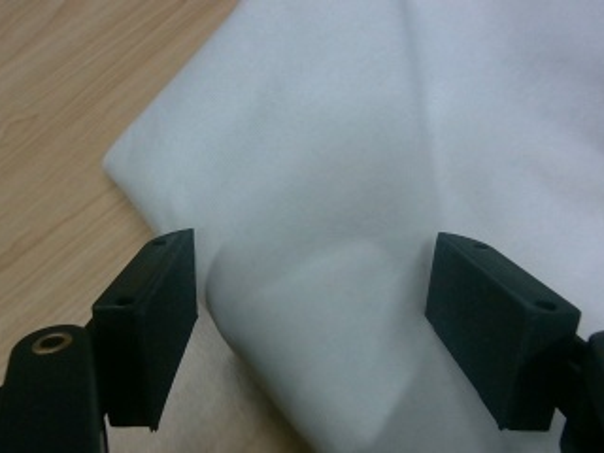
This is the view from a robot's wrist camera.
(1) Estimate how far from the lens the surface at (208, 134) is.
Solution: approximately 5.4 inches
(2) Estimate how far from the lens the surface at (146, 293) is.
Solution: approximately 2.7 inches
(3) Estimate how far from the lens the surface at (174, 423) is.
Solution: approximately 4.4 inches
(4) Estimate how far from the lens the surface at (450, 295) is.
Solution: approximately 3.4 inches
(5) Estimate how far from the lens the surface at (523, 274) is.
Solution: approximately 3.0 inches
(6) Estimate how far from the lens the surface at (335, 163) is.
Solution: approximately 4.6 inches
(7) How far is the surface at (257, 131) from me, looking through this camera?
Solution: approximately 5.2 inches
